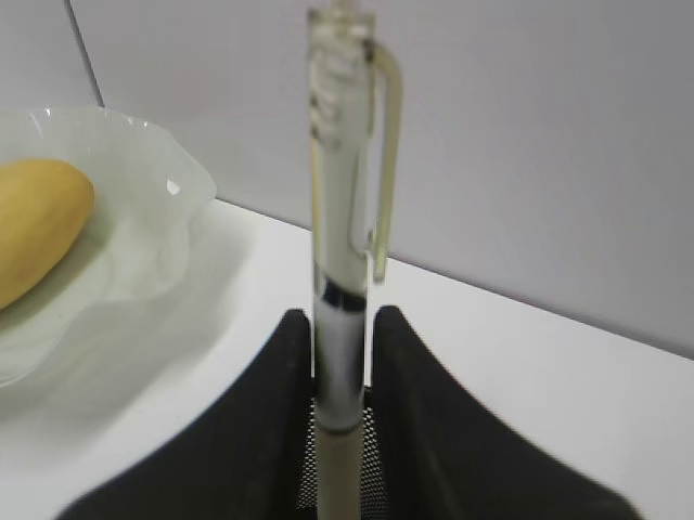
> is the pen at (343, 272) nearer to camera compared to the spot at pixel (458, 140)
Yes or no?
yes
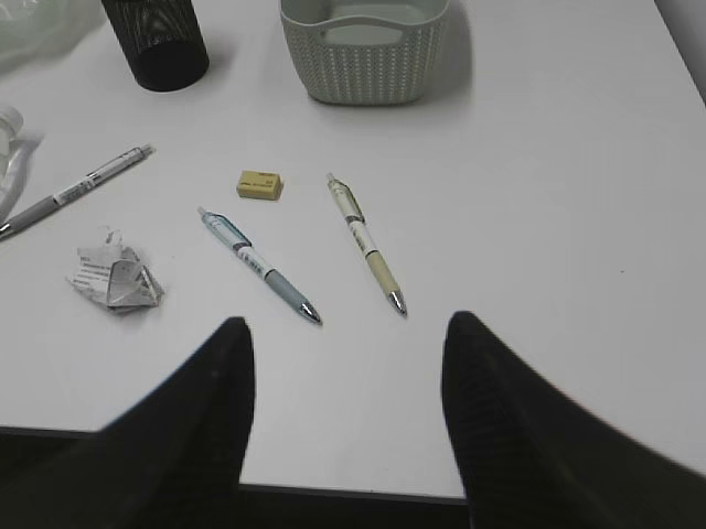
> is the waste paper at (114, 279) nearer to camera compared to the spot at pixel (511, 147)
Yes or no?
yes
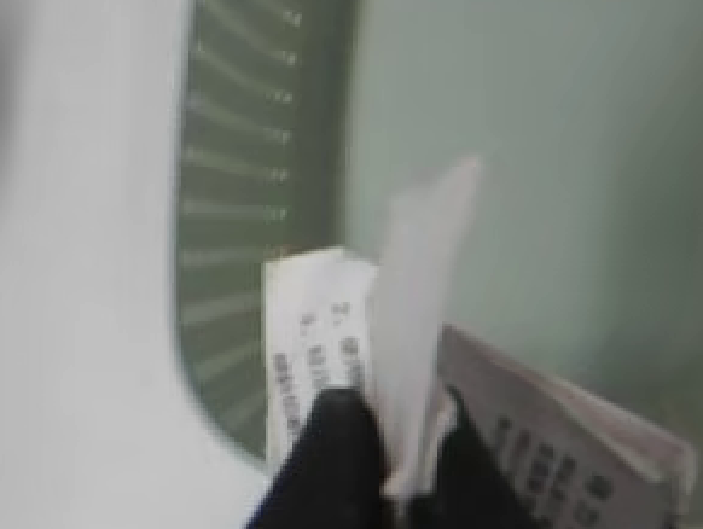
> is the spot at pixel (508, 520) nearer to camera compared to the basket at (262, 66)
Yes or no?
yes
